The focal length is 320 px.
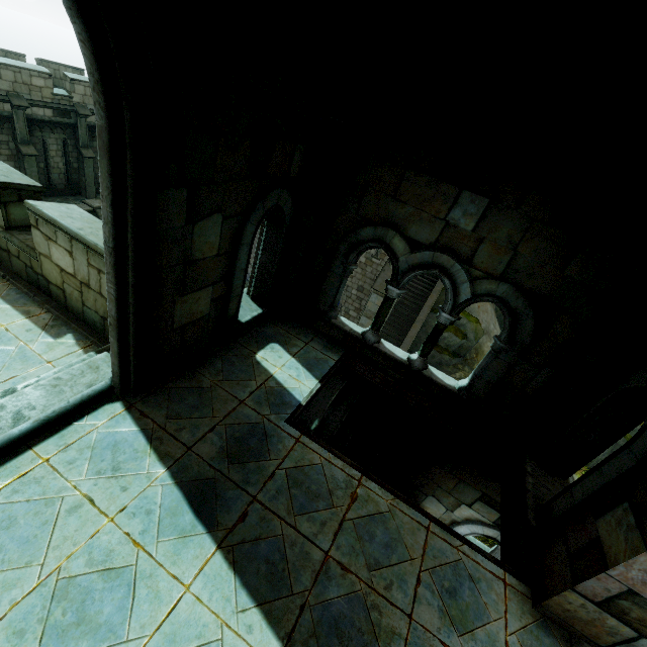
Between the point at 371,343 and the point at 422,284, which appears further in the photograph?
the point at 422,284

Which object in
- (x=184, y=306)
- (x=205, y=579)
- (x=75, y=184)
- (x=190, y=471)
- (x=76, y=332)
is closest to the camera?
(x=205, y=579)

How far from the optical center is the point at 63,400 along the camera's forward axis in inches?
143

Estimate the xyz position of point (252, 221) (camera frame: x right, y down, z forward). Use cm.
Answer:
(-95, -136, 433)

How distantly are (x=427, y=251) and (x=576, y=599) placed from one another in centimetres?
434

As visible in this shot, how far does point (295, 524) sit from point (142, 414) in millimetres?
2206

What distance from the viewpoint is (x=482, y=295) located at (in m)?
4.86

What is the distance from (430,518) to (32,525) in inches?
161

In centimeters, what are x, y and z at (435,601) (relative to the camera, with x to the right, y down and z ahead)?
(113, 281, 328)

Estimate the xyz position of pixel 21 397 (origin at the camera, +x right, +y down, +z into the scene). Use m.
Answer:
(-3.29, 0.81, 3.53)

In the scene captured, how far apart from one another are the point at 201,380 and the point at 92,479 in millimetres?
1670

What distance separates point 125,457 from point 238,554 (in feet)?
5.11

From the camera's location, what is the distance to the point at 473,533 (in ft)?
21.5

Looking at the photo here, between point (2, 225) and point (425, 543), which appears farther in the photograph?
point (2, 225)

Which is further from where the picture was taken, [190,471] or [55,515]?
[190,471]

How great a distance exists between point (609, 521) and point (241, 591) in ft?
11.8

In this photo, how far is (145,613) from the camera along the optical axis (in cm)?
257

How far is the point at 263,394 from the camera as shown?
4.74 m

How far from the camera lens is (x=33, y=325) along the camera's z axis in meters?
4.90

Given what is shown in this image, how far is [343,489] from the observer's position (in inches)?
155

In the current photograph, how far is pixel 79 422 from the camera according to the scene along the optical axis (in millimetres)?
3607

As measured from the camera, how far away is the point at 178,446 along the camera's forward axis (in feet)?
12.3

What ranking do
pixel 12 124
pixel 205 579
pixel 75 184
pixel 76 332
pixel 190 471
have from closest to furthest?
pixel 205 579, pixel 190 471, pixel 76 332, pixel 12 124, pixel 75 184
